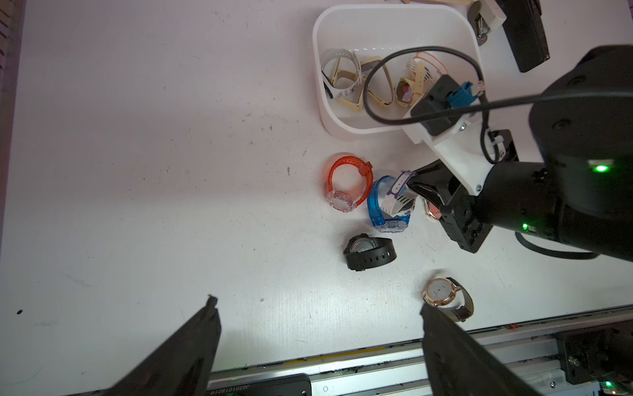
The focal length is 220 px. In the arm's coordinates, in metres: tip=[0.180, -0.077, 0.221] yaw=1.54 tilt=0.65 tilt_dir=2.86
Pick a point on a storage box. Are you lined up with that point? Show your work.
Storage box: pixel (320, 86)
Spot straight below the gripper: (289, 259)
Gap right in the picture ≈ 0.032 m
Gap up in the picture ≈ 0.200 m
Picture right, in the arm's axes = (cos(yaw), sin(yaw)) = (cos(1.54), sin(1.54)) = (0.031, 1.000)
Picture up, in the arm's axes = (-sin(yaw), cos(yaw)) = (-1.000, 0.031)
Move = gap right × picture right + gap up × picture up = 0.032 × (0.031, 1.000) + 0.200 × (-1.000, 0.031) = (-0.199, 0.038) m
New position = tip + move = (0.180, -0.077) + (-0.199, 0.038) = (-0.019, -0.039) m
Length of the move = √((-0.199)² + 0.038²) = 0.203 m
Lined up (within 0.02 m)? 0.203 ≥ 0.02, so no
